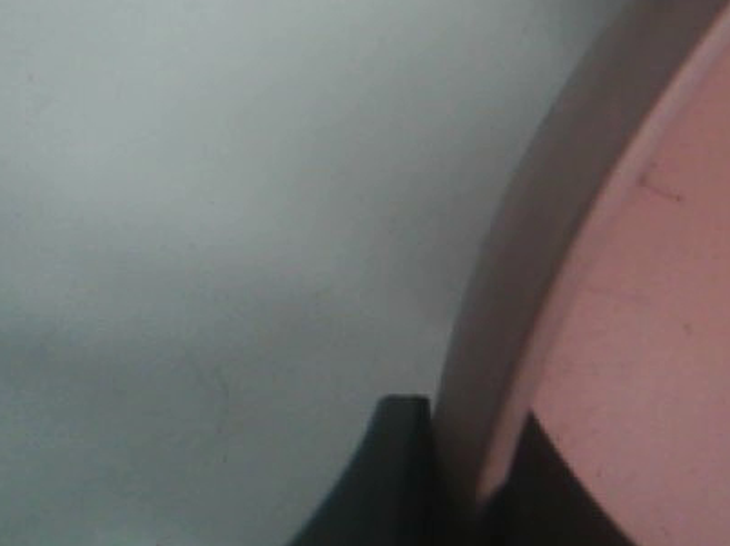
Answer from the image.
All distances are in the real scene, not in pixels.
Judging from the image, how far is point (518, 316) from point (91, 499)? -> Straight line: 15.4 centimeters.
Point (137, 135) — depth? -> About 19.5 centimeters.
Tell which is farther away: point (336, 545) or point (91, 499). -> Point (91, 499) sits farther back.
What's the z-distance of point (532, 287) from the camera? -> About 8.8 centimeters from the camera.
If I drew a straight line from point (336, 545) to point (620, 296), how long would it be? -> About 5.5 centimeters.
How far apart, point to point, are point (204, 269) and point (532, 287)? -> approx 13.2 centimeters
Tell me the distance between the camera and point (204, 269). -> I'd estimate 20.9 centimeters.
What's the distance to point (518, 316) from the camera position? -> The camera is 8.9 centimeters from point (518, 316).
